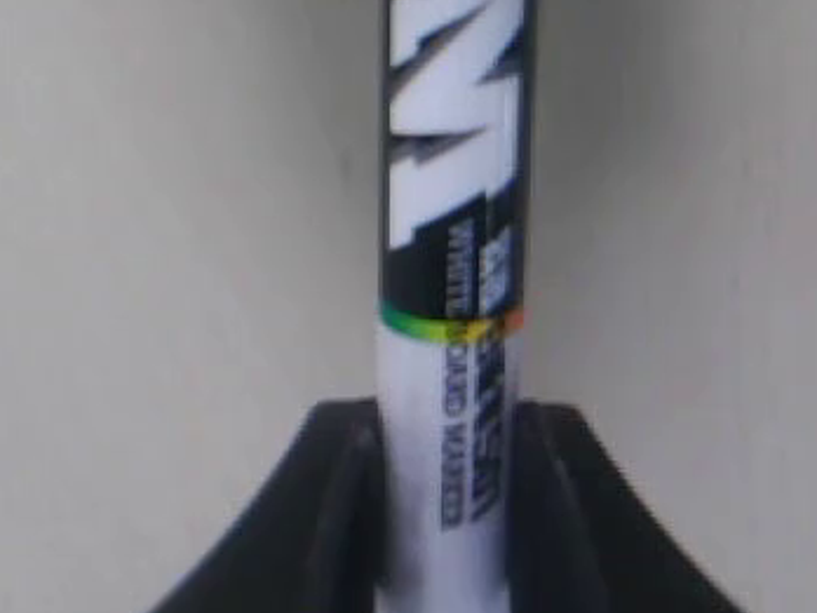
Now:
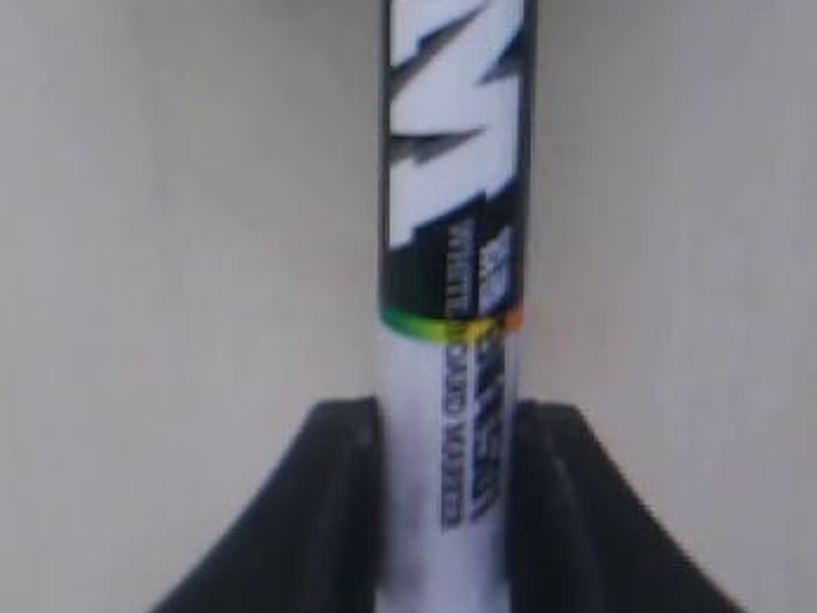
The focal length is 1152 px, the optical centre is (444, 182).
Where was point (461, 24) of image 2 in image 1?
moved
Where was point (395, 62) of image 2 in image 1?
moved
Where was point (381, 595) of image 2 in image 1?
moved
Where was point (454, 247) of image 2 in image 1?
moved
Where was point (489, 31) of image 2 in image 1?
moved
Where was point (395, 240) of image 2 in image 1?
moved
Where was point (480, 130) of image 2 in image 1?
moved
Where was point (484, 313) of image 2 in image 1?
moved
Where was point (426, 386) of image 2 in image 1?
moved
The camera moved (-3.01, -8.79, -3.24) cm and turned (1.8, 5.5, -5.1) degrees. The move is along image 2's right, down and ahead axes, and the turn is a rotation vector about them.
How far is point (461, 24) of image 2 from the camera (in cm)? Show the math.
In image 1: it moved, so can't triangulate
Depth by eye ≈ 9.3 cm
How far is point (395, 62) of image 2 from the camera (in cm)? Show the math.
In image 1: it moved, so can't triangulate
Depth by eye ≈ 9.6 cm
